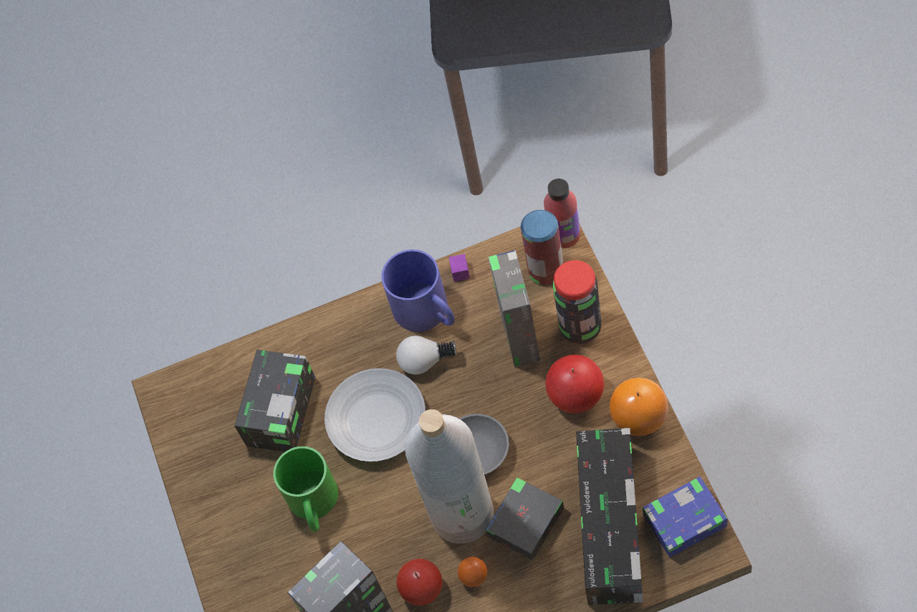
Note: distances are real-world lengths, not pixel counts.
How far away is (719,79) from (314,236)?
0.91 meters

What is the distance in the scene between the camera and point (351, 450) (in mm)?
2323

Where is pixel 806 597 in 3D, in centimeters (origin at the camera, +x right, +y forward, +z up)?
(61.6, 292.2, -51.5)

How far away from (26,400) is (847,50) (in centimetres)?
183.8

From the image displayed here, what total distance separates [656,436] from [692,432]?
0.82 metres

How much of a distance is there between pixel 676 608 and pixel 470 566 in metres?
0.86

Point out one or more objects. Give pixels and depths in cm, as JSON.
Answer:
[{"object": "plate", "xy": [373, 414], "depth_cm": 236.0}]

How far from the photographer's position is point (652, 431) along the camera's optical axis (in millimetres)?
2262

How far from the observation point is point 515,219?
3367 millimetres

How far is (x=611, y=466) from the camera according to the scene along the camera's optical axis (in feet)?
7.25

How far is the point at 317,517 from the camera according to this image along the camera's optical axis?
2.28 m

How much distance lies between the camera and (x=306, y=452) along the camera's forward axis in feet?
7.45

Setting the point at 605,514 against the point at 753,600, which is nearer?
the point at 605,514

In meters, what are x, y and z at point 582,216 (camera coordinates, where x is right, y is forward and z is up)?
(0.251, 3.351, 0.181)

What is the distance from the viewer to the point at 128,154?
3.57 meters

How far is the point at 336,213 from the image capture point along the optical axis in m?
3.43

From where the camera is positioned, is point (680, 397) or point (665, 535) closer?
point (665, 535)
